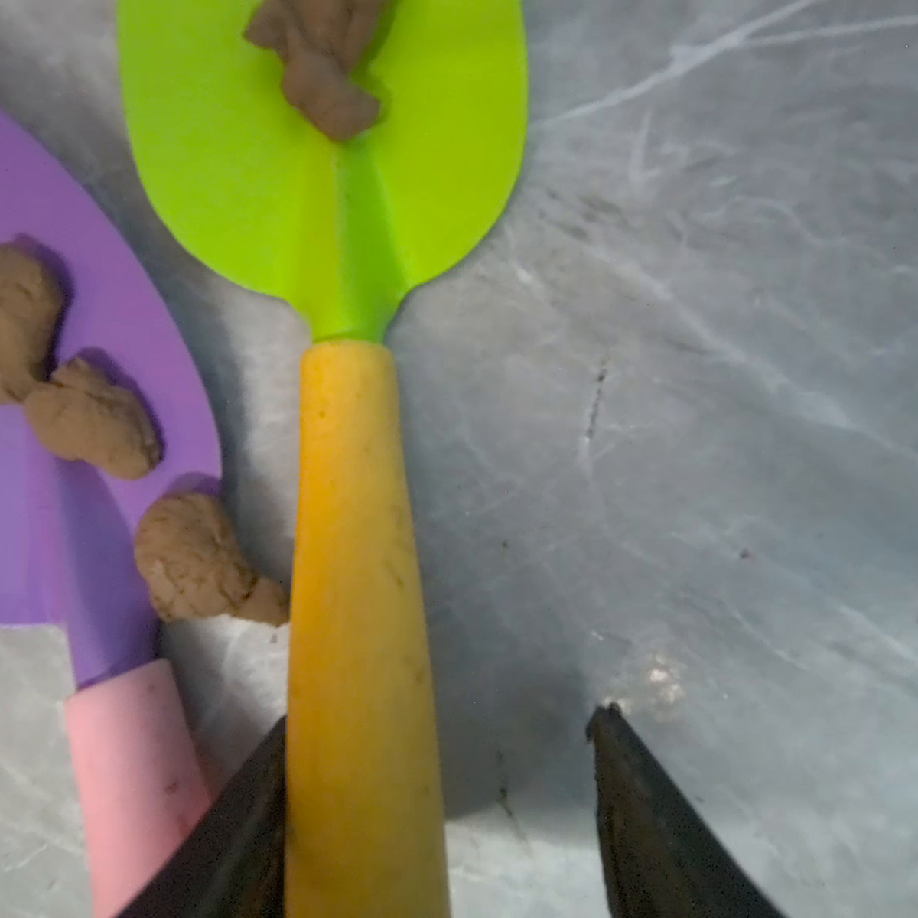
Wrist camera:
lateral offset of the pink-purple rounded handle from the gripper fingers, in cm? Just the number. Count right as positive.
-5.5
